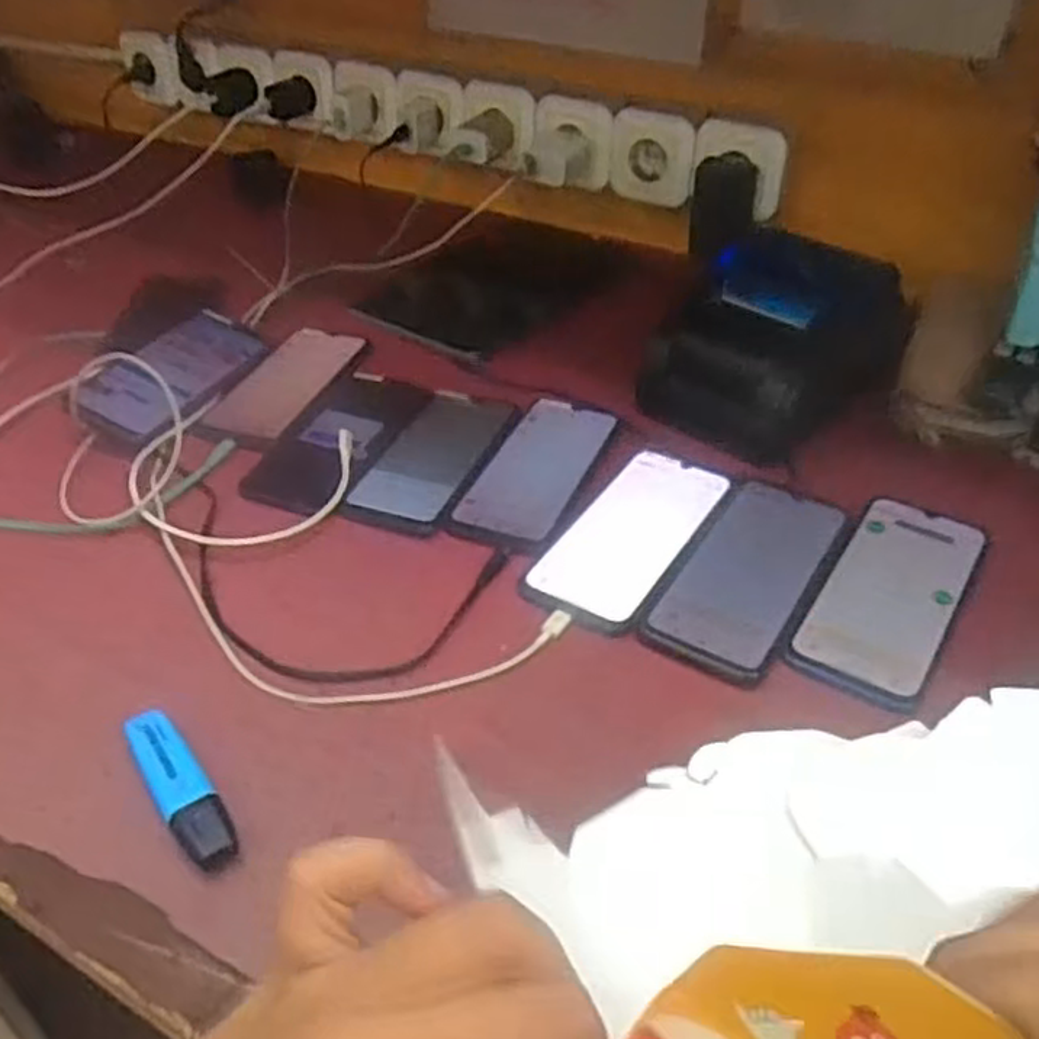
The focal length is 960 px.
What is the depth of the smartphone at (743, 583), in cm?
61.1
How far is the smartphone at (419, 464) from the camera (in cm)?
71.0
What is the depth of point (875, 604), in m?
0.58
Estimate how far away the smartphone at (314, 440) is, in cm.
72.4
